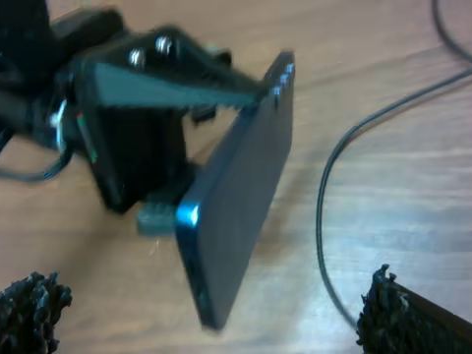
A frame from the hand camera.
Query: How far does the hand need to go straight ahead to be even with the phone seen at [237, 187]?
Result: approx. 4.3 centimeters
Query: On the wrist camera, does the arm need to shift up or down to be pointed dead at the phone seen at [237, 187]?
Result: up
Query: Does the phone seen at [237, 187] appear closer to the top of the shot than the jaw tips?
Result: yes
